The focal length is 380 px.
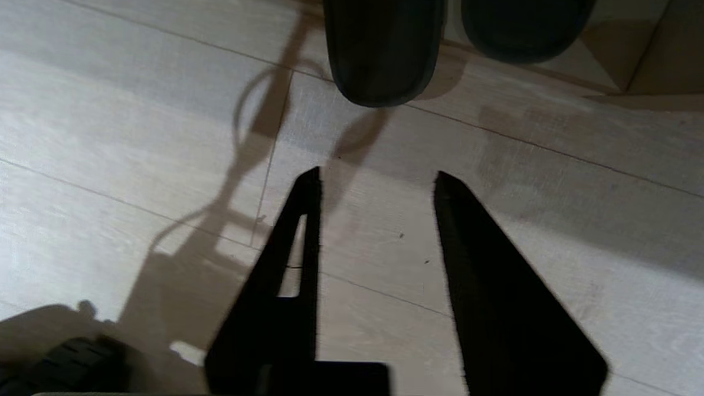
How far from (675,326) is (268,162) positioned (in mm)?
444

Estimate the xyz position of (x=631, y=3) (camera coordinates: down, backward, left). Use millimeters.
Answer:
(-127, -246, -182)

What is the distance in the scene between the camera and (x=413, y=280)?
0.41m

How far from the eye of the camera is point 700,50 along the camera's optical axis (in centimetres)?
21.0

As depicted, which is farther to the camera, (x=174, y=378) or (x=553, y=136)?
(x=174, y=378)

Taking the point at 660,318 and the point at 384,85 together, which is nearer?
the point at 384,85

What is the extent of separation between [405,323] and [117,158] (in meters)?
0.37

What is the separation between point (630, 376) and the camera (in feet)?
1.31

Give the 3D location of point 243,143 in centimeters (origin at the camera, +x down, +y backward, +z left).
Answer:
(-5.7, -39.9, 11.5)

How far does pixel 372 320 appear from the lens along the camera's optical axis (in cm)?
43.0

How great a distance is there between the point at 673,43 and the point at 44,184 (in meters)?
0.61

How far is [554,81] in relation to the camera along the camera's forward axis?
336mm

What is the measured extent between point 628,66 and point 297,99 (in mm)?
271

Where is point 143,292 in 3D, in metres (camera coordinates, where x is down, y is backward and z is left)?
(0.117, -0.468, 0.260)

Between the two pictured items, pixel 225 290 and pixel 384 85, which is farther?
pixel 225 290

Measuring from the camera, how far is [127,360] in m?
0.50

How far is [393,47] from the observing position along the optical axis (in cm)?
26.5

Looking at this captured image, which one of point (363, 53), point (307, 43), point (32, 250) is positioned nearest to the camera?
point (363, 53)

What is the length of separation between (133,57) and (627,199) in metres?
0.51

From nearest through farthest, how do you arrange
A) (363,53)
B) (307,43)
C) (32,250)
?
(363,53) < (307,43) < (32,250)

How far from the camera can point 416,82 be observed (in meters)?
0.27

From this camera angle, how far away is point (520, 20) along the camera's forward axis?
0.819 feet

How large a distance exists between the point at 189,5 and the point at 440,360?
45.9cm
